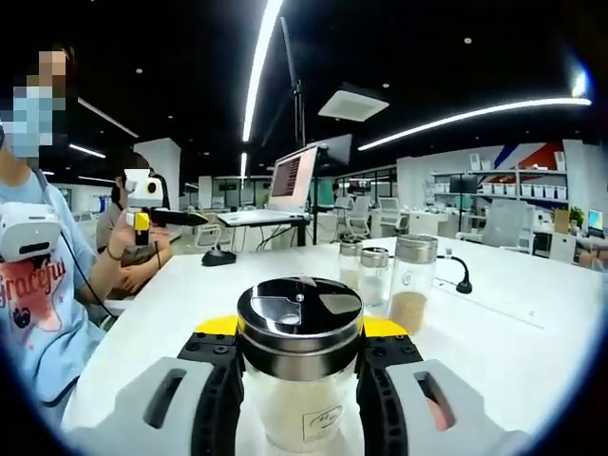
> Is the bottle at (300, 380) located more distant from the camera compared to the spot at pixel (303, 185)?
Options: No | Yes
No
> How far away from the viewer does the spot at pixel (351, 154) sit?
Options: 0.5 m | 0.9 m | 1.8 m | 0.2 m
1.8 m
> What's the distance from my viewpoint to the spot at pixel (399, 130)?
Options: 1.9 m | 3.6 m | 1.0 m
3.6 m
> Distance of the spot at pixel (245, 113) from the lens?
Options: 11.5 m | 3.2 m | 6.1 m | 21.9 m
3.2 m
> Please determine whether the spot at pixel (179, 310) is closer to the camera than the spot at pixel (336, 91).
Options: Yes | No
Yes
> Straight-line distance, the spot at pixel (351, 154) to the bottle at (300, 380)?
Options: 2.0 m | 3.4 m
2.0 m
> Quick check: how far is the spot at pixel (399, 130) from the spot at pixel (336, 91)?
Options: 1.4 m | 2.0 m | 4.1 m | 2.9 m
2.0 m
